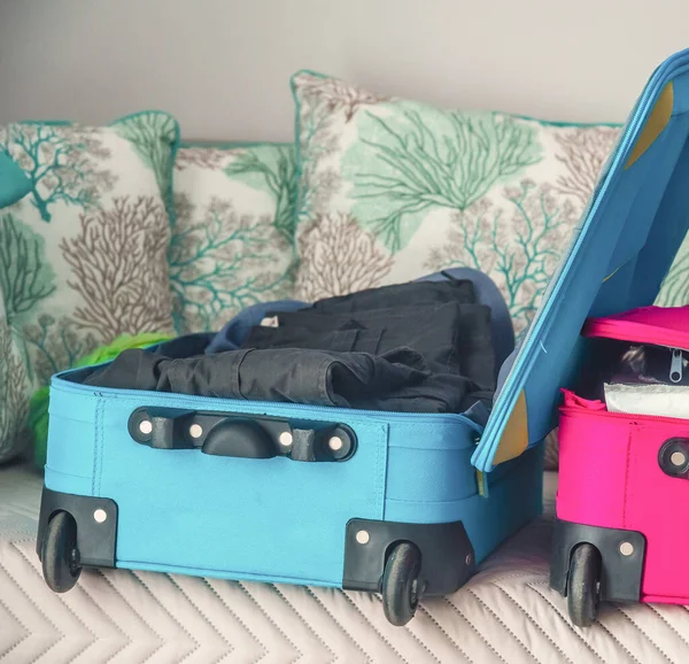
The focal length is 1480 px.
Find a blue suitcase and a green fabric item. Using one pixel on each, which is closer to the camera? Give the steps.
Blue suitcase: at (278, 500), depth ≈ 124.3 cm
Green fabric item: at (86, 361), depth ≈ 162.7 cm
Compare the depths: 124.3 < 162.7
Answer: blue suitcase
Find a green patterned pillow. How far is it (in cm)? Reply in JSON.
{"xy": [434, 191], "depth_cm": 174.2}
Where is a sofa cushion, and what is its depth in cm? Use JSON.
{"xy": [230, 231], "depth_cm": 180.1}
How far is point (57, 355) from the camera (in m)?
1.707
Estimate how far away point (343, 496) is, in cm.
123.4
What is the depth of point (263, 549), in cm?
124.9
